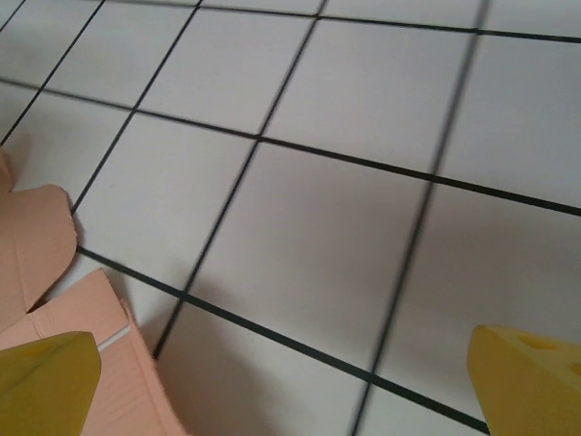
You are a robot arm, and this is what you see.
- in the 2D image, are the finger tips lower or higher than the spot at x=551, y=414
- higher
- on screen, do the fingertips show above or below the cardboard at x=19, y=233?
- below
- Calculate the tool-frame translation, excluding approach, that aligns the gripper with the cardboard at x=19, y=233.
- left: 6.6 in, down: 2.0 in
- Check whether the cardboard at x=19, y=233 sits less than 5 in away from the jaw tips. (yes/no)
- no
